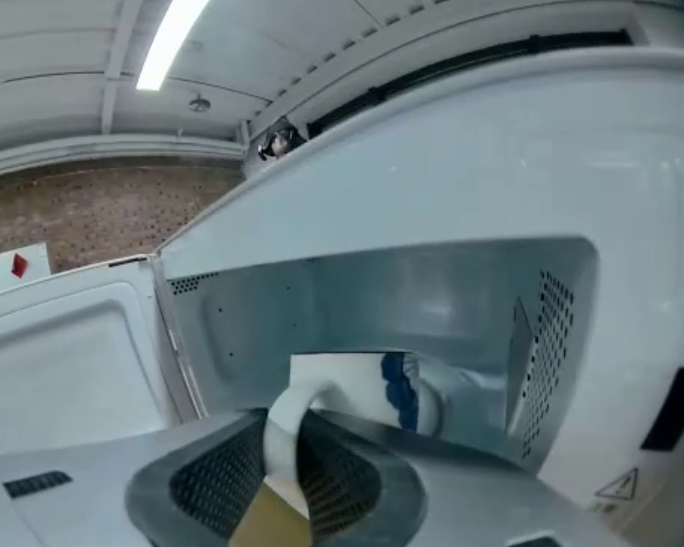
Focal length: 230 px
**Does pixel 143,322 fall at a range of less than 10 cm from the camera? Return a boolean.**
false

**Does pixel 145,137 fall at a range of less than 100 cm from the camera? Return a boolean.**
false

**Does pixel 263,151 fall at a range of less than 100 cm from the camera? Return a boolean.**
false

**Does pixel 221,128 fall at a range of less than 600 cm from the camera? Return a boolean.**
true

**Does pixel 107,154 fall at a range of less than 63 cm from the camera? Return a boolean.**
false

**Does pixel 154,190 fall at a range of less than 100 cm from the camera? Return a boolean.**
false

